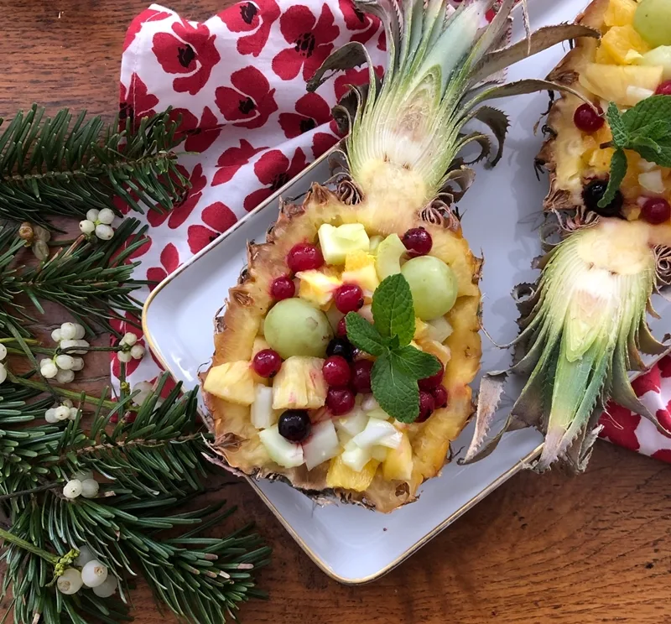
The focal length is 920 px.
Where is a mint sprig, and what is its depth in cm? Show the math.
Position in the image: (393, 349)
Endpoints: (382, 282), (405, 421)
Size in the image = √((405 - 382)² + (421 - 282)²) = 141 px
Real size ≈ 5.9 cm
Distance = focal length × real size / size in the image = 920 × 5.9 / 141 = 38.5 cm
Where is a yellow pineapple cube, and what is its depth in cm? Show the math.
Position in the image: (299, 384)
Endpoints: (278, 408), (320, 358)
Size in the image = √((320 - 278)² + (408 - 358)²) = 65 px
Real size ≈ 2.8 cm
Distance = focal length × real size / size in the image = 920 × 2.8 / 65 = 39.6 cm
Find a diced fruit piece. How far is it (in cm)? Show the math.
Position in the image: (618, 80)
Endpoints: (578, 80), (661, 77)
Size in the image = √((661 - 578)² + (80 - 77)²) = 83 px
Real size ≈ 3.9 cm
Distance = focal length × real size / size in the image = 920 × 3.9 / 83 = 43.2 cm
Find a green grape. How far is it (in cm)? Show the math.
Position in the image: (297, 329)
Endpoints: (266, 317), (328, 341)
Size in the image = √((328 - 266)² + (341 - 317)²) = 66 px
Real size ≈ 2.9 cm
Distance = focal length × real size / size in the image = 920 × 2.9 / 66 = 40.4 cm
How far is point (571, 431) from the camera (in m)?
0.41
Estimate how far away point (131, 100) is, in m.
0.47
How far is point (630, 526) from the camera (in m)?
0.48
